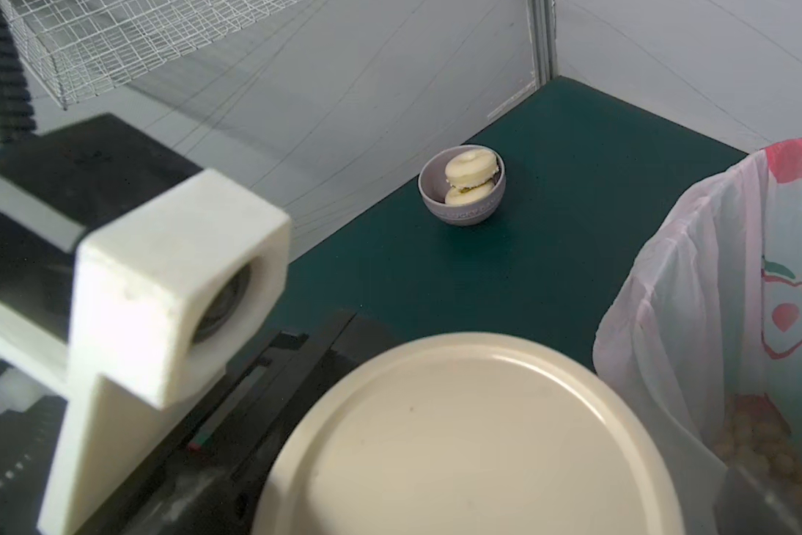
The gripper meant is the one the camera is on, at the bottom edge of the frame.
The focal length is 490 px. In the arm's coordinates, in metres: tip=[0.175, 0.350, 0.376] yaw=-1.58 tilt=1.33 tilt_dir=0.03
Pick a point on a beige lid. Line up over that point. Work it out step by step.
Beige lid: at (466, 503)
Spot straight below the gripper: (473, 498)
Offset right in the picture ≈ -0.001 m
Offset up in the picture ≈ -0.003 m
Picture right, in the arm's axes = (cos(yaw), sin(yaw)) = (cos(-1.58), sin(-1.58)) = (-0.009, -1.000)
Picture up, in the arm's axes = (-sin(yaw), cos(yaw)) = (1.000, -0.009)
Move = offset right × picture right + offset up × picture up = -0.001 × (-0.009, -1.000) + (-0.003) × (1.000, -0.009) = (-0.003, 0.001) m
Target = tip + move = (0.175, 0.350) + (-0.003, 0.001) = (0.172, 0.351) m
Length of the move = √((-0.003)² + 0.001²) = 0.003 m
Lined up before the move (within 0.02 m)? 0.003 < 0.02, so yes
